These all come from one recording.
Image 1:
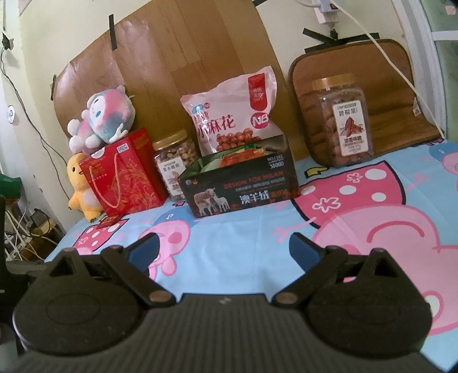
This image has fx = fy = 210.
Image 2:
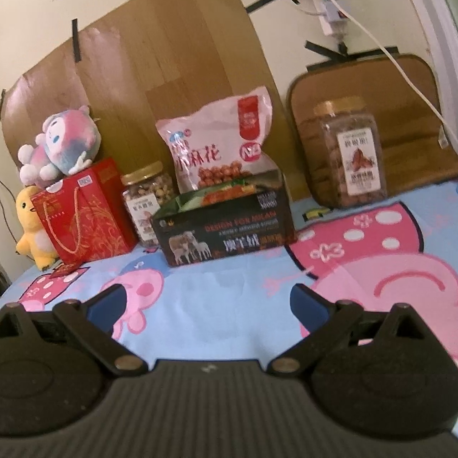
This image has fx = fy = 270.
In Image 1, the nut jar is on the right.
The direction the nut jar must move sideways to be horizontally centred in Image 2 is right.
